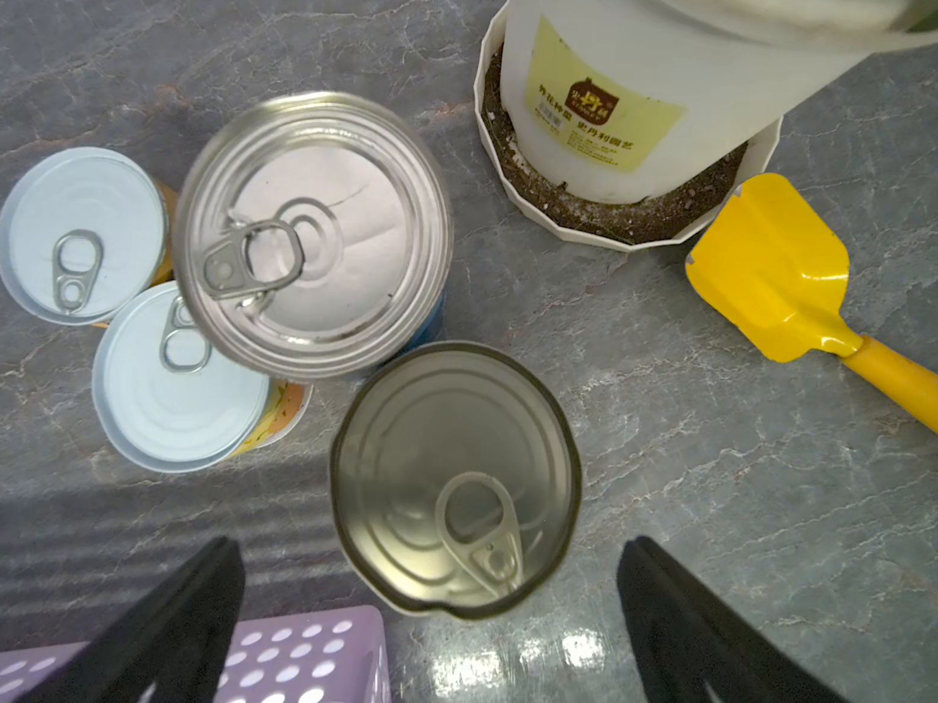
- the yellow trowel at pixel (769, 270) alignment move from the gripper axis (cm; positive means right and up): (+18.0, +2.0)
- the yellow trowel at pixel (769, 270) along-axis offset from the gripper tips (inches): 5.7
